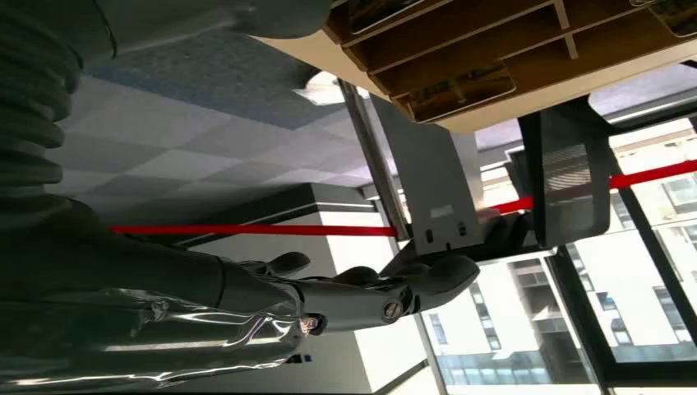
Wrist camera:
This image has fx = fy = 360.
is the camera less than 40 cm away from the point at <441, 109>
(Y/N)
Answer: Y
